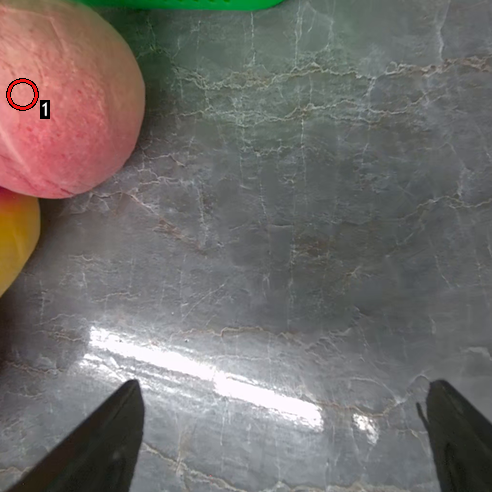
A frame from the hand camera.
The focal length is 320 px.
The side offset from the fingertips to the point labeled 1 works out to 8.6 centimetres left.
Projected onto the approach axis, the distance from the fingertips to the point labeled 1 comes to 4.9 centimetres.
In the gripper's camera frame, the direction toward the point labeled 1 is up.
